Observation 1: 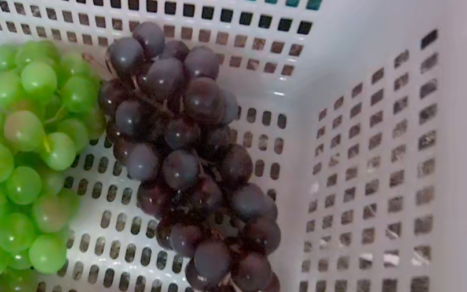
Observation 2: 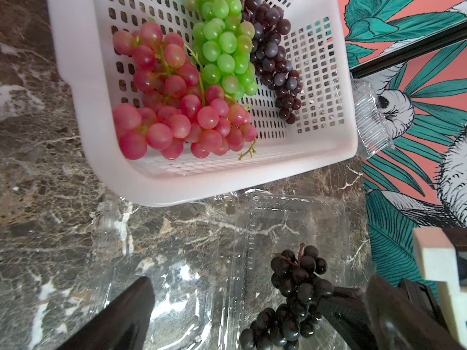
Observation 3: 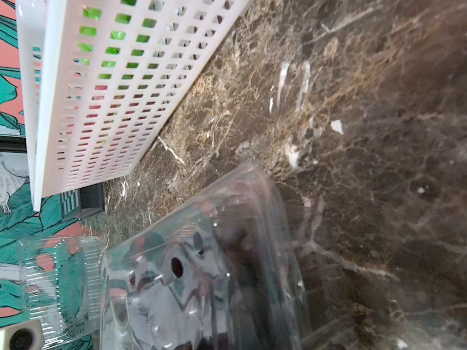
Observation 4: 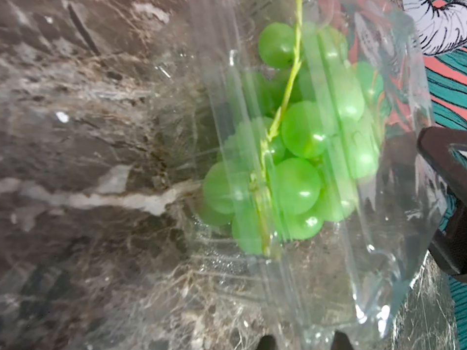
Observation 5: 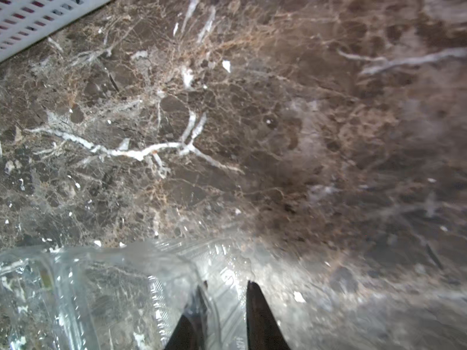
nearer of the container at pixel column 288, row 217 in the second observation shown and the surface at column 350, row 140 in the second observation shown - The surface at column 350, row 140 in the second observation shown
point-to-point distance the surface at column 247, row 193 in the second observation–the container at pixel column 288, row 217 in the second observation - 4.0 inches
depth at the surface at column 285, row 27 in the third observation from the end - 6.3 inches
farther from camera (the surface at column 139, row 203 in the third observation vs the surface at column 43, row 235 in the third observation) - The surface at column 43, row 235 in the third observation
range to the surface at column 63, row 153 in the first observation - 7.3 inches
